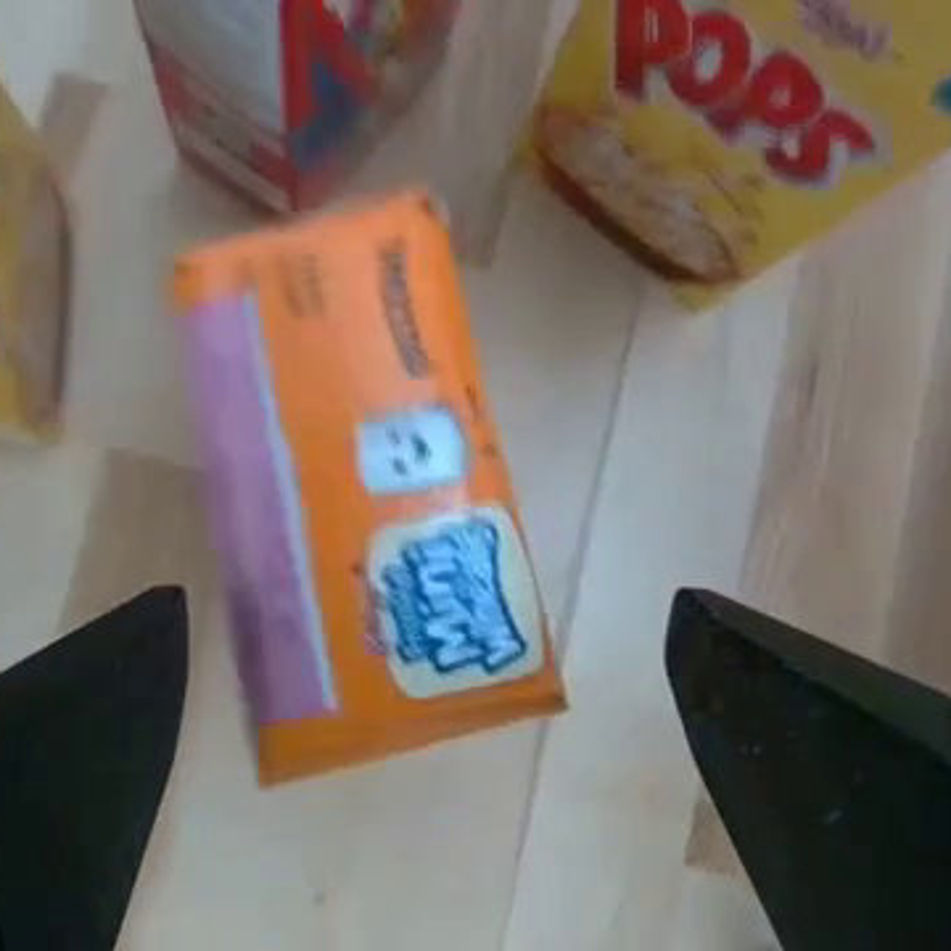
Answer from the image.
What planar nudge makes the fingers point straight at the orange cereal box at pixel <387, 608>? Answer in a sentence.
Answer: To point right at the orange cereal box at pixel <387, 608>, I need to shift 0.6 cm left and 0.4 cm up.
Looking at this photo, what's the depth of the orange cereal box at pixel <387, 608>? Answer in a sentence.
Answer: Measured from the camera, the orange cereal box at pixel <387, 608> is 10.5 cm away.
